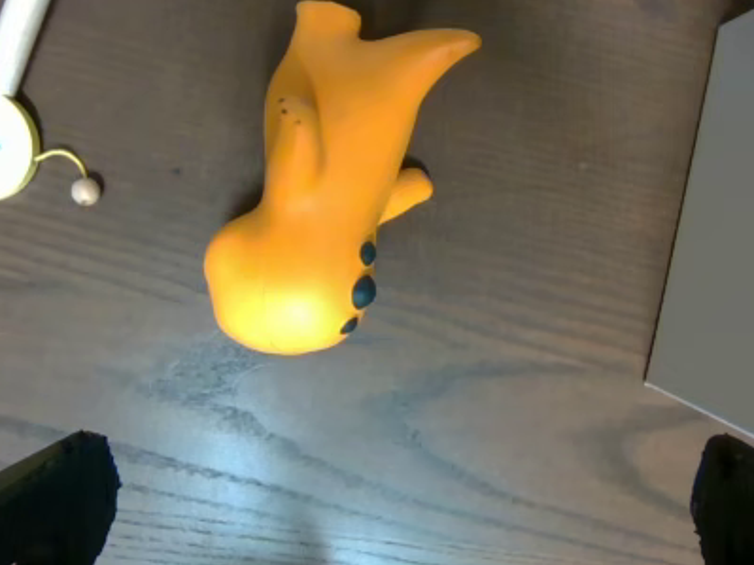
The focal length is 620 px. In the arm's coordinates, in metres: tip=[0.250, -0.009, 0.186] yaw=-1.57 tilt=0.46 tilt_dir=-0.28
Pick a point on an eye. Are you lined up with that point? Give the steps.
Eye: pixel (363, 288)
Going straight down, the gripper lands at: (341, 333)
Gap right in the picture: about 0.008 m
Gap up in the picture: about 0.018 m
Picture right, in the arm's axes = (cos(yaw), sin(yaw)) = (cos(-1.57), sin(-1.57)) = (0.001, -1.000)
Picture up, in the arm's axes = (-sin(yaw), cos(yaw)) = (1.000, 0.001)
Move = gap right * picture right + gap up * picture up = 0.008 * (0.001, -1.000) + 0.018 * (1.000, 0.001) = (0.018, -0.008) m
New position = tip + move = (0.250, -0.009) + (0.018, -0.008) = (0.268, -0.017) m
Distance to move = sqrt(0.018^2 + (-0.008)^2) = 0.01970 m
Lined up (within 0.02 m)? 0.01970 < 0.02, so yes
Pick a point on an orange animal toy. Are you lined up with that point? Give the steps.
Orange animal toy: pixel (291, 252)
Going straight down, the gripper lands at: (341, 333)
Gap right in the picture: about -0.019 m
Gap up in the picture: about 0.031 m
Picture right, in the arm's axes = (cos(yaw), sin(yaw)) = (cos(-1.57), sin(-1.57)) = (0.001, -1.000)
Picture up, in the arm's axes = (-sin(yaw), cos(yaw)) = (1.000, 0.001)
Move = gap right * picture right + gap up * picture up = -0.019 * (0.001, -1.000) + 0.031 * (1.000, 0.001) = (0.031, 0.019) m
New position = tip + move = (0.250, -0.009) + (0.031, 0.019) = (0.281, 0.010) m
Distance to move = sqrt(0.031^2 + 0.019^2) = 0.036 m
Lined up (within 0.02 m)? 0.036 >= 0.02, so no
